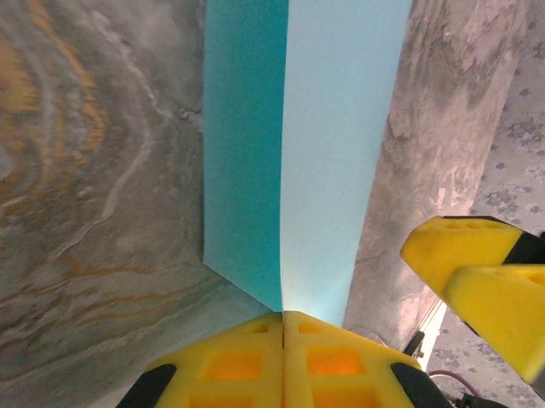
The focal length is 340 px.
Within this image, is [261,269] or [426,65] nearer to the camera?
[261,269]

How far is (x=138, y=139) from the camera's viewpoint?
0.222 ft

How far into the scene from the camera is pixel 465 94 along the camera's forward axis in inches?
10.46

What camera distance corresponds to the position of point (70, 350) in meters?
0.070

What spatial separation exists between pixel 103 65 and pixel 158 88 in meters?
0.011

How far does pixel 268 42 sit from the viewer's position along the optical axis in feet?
0.242

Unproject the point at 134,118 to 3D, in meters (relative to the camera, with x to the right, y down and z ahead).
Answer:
(-0.028, -0.017, 0.066)

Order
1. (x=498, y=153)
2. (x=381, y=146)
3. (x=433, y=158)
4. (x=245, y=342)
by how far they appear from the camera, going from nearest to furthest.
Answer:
(x=245, y=342), (x=381, y=146), (x=433, y=158), (x=498, y=153)

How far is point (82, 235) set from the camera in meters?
0.065

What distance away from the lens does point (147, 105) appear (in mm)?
67

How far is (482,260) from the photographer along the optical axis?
17.3 centimetres

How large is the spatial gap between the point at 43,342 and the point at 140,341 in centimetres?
2.4

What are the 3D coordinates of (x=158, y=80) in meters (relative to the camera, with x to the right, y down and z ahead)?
(-0.024, -0.025, 0.067)

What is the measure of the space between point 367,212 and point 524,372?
91mm

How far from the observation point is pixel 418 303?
1.279ft

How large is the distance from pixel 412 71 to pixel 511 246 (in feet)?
0.343

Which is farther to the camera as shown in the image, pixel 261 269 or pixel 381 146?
pixel 381 146
